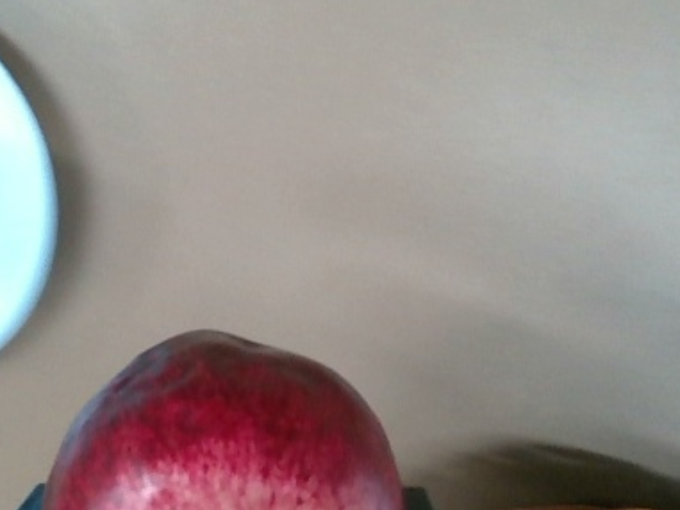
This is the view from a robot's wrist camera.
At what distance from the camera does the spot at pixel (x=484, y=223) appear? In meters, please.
Close to 0.351 m.
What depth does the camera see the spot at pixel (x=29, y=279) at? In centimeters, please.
It's roughly 31.7 cm from the lens.
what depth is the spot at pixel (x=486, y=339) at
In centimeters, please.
About 36.7 cm from the camera.
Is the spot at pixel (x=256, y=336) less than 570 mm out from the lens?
Yes
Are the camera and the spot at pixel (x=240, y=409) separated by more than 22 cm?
No
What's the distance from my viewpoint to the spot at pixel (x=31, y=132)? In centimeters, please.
30.4 cm, roughly.
